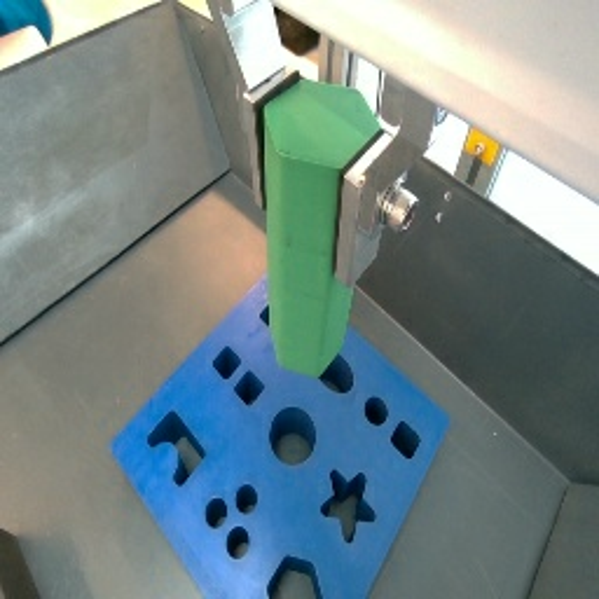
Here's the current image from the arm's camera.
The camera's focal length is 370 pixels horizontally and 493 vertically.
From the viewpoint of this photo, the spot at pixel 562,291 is 30.2 cm away.
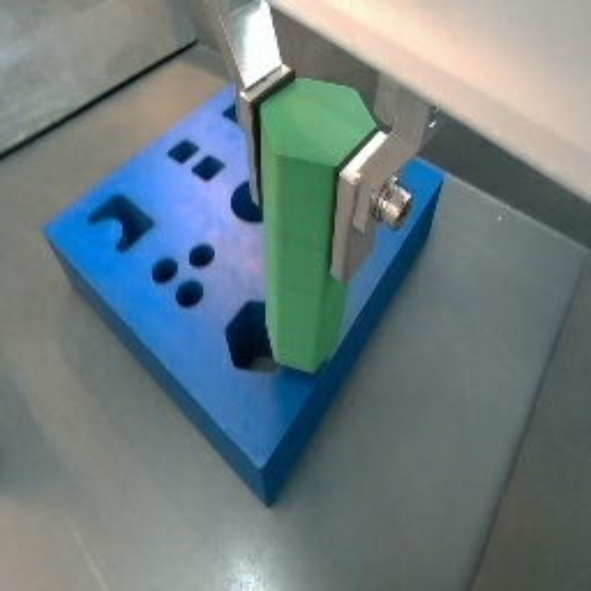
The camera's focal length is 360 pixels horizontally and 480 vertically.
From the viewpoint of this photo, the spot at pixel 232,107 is 35.9 cm away.
